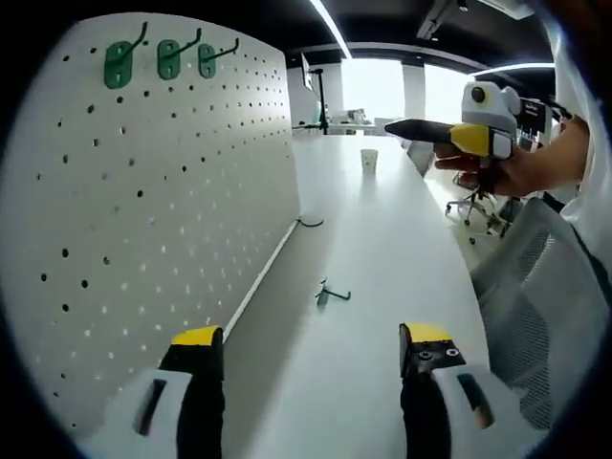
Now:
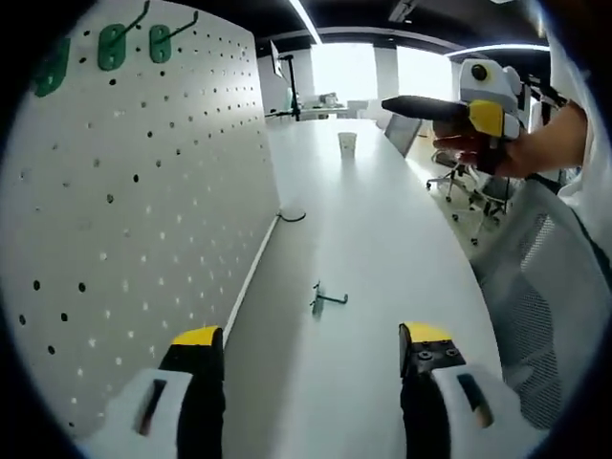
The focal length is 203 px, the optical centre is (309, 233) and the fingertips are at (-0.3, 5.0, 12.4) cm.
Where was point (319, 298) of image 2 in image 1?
[324, 291]
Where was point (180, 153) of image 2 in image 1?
[205, 160]
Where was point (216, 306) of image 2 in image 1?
[223, 302]
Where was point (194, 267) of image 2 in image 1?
[207, 262]
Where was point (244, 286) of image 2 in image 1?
[255, 284]
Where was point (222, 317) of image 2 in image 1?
[227, 313]
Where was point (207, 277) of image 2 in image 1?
[219, 274]
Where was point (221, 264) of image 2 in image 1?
[233, 263]
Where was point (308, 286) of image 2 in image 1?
[316, 282]
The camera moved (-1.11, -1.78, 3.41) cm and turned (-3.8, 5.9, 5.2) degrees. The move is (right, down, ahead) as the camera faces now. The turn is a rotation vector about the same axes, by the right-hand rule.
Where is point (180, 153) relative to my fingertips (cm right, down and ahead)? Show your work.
In image 1: (205, 160)
Lens distortion: too large to triangulate
Depth ~ 14.0 cm
Right of the camera ~ -11.2 cm
Down from the camera ~ -7.0 cm
Offset = (right, down, depth) - fingertips = (-11.2, -7.0, 14.0) - (-0.3, 5.0, 12.4) = (-10.9, -12.0, 1.6) cm
If I closed now, would that point be between the fingertips? no
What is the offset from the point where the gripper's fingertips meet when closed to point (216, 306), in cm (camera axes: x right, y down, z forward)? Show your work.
In image 1: (223, 302)
Lens distortion: too large to triangulate
Depth ~ 20.2 cm
Right of the camera ~ -10.5 cm
Down from the camera ~ 8.2 cm
Offset = (right, down, depth) - fingertips = (-10.5, 8.2, 20.2) - (-0.3, 5.0, 12.4) = (-10.2, 3.2, 7.8) cm
If I closed now, would that point be between the fingertips? no
